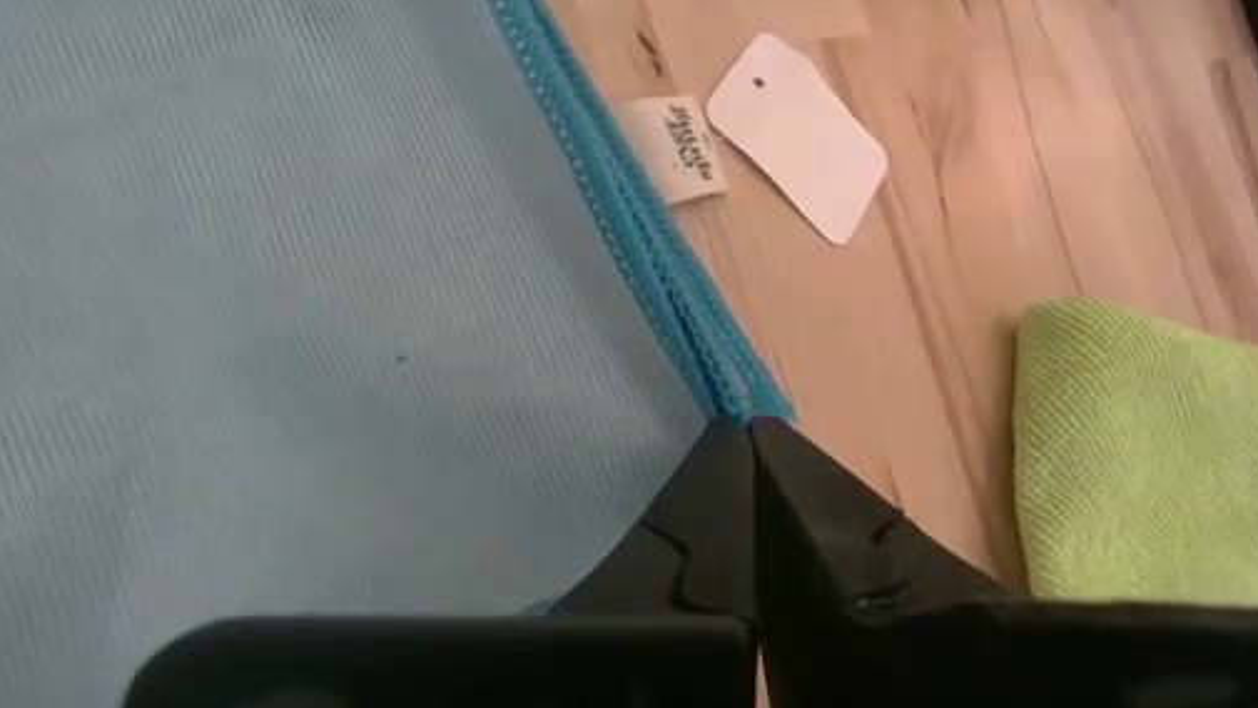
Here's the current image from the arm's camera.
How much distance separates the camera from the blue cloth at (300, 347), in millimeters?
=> 135
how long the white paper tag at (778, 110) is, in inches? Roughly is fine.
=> 2
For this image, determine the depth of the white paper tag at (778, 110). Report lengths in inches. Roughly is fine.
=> 8
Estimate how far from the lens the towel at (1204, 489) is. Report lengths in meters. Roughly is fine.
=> 0.22
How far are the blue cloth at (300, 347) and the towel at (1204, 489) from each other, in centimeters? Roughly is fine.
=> 23
